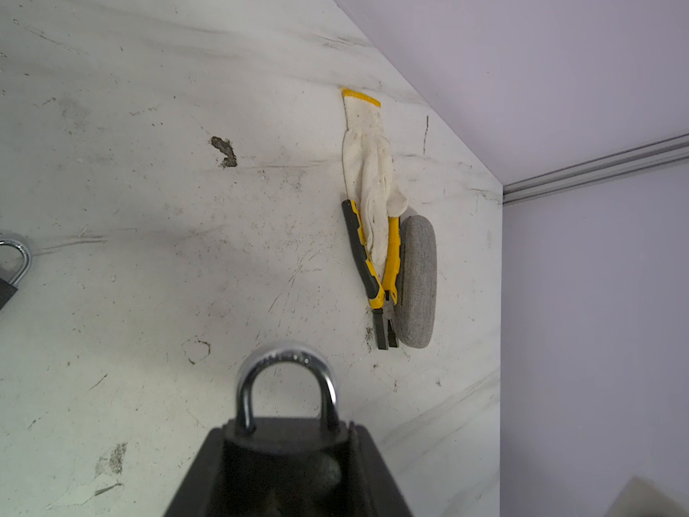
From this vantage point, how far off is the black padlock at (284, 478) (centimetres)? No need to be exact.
Roughly 8 centimetres.
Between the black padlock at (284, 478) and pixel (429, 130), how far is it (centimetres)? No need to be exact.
Roughly 58 centimetres.
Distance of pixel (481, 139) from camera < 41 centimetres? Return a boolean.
False
